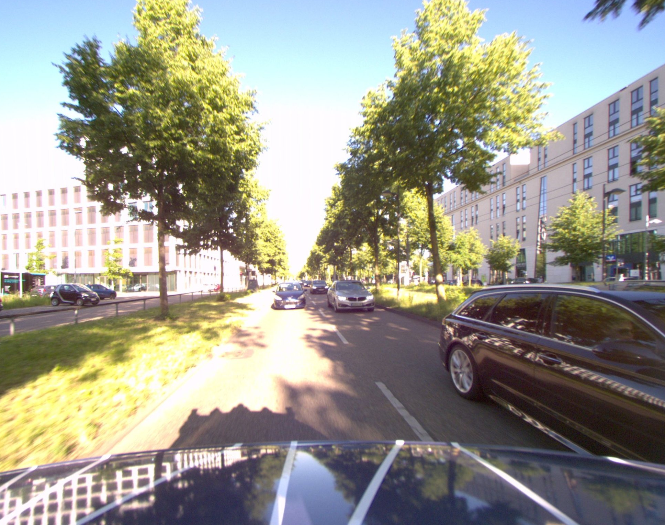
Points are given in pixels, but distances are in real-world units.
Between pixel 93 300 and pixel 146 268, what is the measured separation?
25559mm

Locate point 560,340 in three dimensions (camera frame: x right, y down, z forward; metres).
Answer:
(2.55, 0.90, 3.87)

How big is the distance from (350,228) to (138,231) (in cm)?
3748

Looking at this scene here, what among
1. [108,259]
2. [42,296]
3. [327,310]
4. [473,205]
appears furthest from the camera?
[473,205]

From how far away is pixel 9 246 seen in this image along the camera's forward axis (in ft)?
154

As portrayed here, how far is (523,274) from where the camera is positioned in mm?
65601

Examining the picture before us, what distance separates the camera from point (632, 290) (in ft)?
107

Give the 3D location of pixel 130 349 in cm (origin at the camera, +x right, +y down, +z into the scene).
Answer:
(-477, 202, 665)

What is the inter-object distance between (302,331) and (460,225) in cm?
8267

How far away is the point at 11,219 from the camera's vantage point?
47.3 m

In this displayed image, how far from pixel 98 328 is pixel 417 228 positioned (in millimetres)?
37646

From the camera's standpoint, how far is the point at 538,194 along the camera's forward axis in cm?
6002

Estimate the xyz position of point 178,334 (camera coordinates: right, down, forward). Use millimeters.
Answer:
(-4705, 2193, 8839)

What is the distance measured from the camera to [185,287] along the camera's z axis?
46.1 m

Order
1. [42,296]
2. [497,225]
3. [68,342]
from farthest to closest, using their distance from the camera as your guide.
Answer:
[497,225], [42,296], [68,342]

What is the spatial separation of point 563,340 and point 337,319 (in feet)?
31.2

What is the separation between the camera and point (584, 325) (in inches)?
133

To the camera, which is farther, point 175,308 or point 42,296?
point 42,296

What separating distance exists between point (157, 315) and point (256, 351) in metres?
8.33

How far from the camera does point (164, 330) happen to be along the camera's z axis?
9.62m

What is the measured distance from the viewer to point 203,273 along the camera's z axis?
186 ft

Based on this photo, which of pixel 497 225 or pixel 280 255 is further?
pixel 497 225

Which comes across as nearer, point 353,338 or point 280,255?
point 353,338
